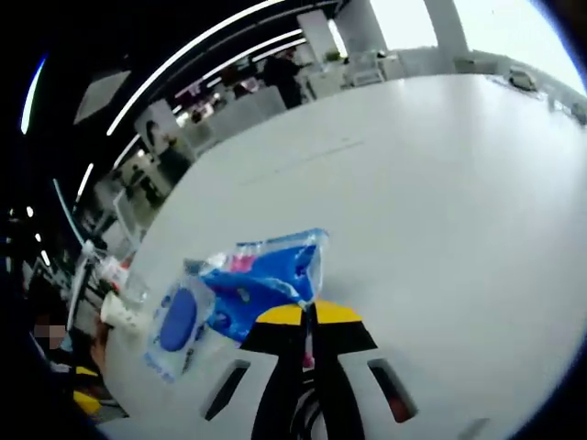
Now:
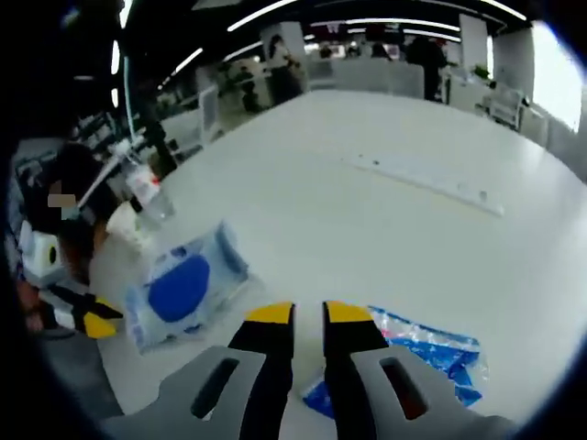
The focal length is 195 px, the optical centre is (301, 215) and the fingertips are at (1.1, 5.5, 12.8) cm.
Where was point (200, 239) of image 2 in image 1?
[176, 281]
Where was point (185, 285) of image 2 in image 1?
[181, 314]
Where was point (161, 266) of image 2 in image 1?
[159, 318]
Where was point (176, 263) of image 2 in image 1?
[167, 309]
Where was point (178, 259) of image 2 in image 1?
[167, 307]
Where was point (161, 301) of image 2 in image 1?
[170, 339]
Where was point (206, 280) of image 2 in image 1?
[193, 298]
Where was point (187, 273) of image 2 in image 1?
[179, 305]
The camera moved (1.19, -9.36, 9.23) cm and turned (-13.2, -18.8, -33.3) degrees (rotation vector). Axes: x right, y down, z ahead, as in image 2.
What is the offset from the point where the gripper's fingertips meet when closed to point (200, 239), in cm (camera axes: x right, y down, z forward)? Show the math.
Match in image 1: (176, 281)
Lens distortion: too large to triangulate
Estimated depth ≈ 23.6 cm
Right of the camera ≈ -13.6 cm
Down from the camera ≈ 3.3 cm
From the fingertips = (right, down, depth) - fingertips = (-13.6, 3.3, 23.6) - (1.1, 5.5, 12.8) = (-14.7, -2.2, 10.8) cm
Between the fingers? no
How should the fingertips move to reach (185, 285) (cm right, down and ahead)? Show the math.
Match in image 1: (181, 314)
Lens distortion: too large to triangulate
Estimated depth ≈ 19.2 cm
Right of the camera ≈ -13.8 cm
Down from the camera ≈ 8.4 cm
From the fingertips = (right, down, depth) - fingertips = (-13.8, 8.4, 19.2) - (1.1, 5.5, 12.8) = (-14.9, 2.9, 6.4) cm
Between the fingers? no
